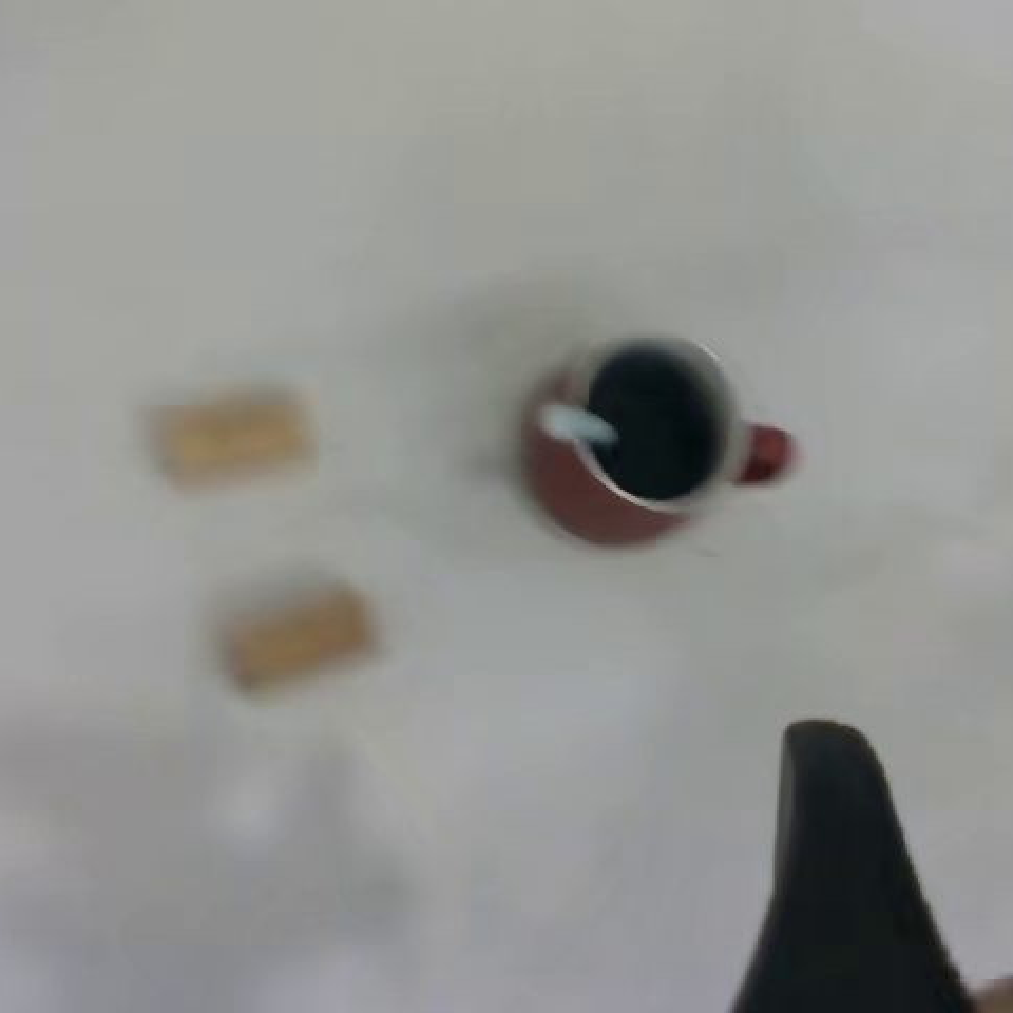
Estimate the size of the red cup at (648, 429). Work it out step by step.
Physical span: about 9.9 cm
Opposite edges: (531, 487), (732, 389)
Span in pixels = sqrt((732 - 531)^2 + (487 - 389)^2) = 224 px
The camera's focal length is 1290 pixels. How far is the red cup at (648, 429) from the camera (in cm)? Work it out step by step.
Distance = focal length * physical span / span in pixels = 1290 * 9.9 / 224 = 57.0 cm
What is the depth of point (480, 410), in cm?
62.5
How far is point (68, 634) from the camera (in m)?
0.558
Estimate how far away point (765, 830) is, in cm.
62.6
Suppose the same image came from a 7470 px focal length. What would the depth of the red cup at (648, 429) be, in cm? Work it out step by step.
Distance = focal length * physical span / span in pixels = 7470 * 9.9 / 224 = 330.1 cm
